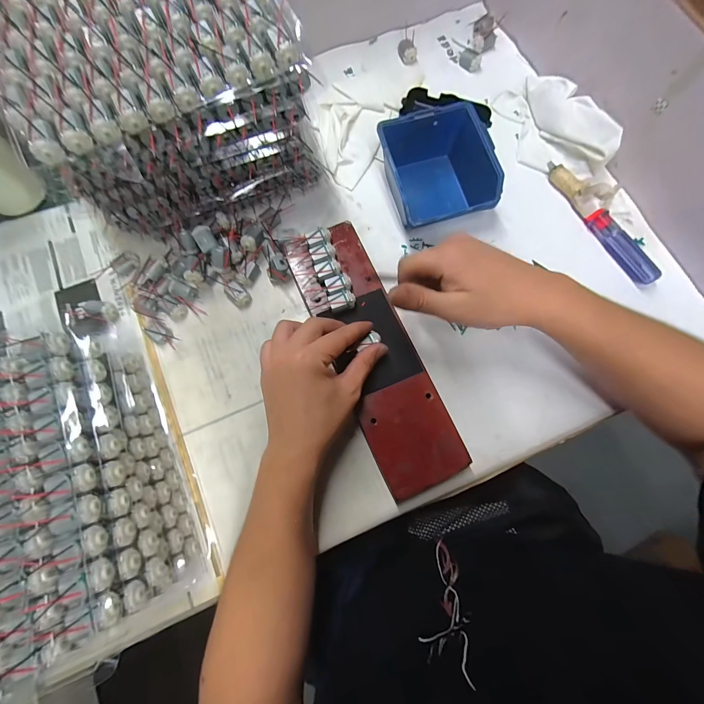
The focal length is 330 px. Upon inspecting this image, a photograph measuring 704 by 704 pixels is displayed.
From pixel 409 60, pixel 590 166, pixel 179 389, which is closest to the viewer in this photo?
pixel 179 389

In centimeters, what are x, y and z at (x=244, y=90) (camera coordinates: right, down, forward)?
(-9.0, -21.9, 27.3)

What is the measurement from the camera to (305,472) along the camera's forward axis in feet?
0.860

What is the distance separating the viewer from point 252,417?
13.78 inches

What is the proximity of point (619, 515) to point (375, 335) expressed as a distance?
44.07 inches

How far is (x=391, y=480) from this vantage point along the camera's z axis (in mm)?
310

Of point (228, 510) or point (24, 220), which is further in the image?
point (24, 220)

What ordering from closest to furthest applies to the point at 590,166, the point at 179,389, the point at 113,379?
the point at 113,379 → the point at 179,389 → the point at 590,166

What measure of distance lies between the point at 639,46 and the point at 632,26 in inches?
0.87

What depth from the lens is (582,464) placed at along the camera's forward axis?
3.372ft

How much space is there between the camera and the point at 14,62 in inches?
10.19

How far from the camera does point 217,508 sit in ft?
1.076

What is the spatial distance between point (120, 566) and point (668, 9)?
66.6 centimetres

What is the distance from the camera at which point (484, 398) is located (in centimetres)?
35.4

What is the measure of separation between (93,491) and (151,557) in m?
0.071

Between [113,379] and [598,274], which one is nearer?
[113,379]

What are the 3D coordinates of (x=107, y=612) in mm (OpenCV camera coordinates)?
(-162, 172, 216)

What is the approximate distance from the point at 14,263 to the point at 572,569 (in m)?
0.745

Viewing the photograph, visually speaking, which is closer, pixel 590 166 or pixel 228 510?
pixel 228 510

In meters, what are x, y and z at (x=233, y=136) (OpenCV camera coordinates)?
(-0.109, -0.197, 0.299)

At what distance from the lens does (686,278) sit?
0.378 metres

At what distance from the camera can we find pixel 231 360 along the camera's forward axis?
365 mm

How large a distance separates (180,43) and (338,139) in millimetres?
201
